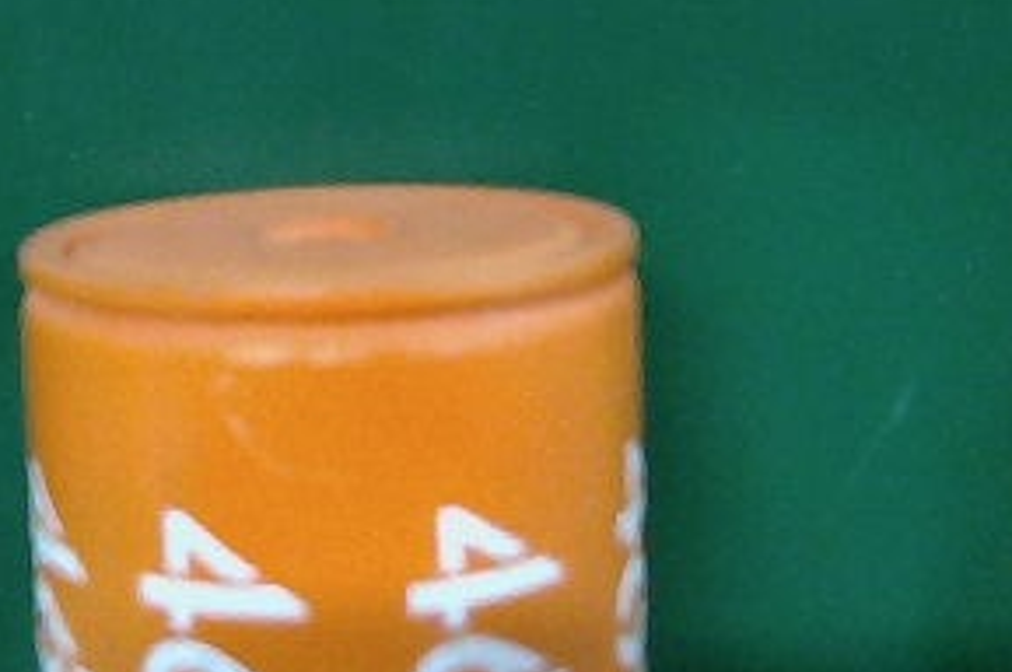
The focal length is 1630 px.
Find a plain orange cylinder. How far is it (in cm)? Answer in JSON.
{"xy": [337, 456], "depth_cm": 11.3}
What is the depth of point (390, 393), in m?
0.113
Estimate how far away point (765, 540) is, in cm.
14.5
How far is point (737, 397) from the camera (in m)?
0.143
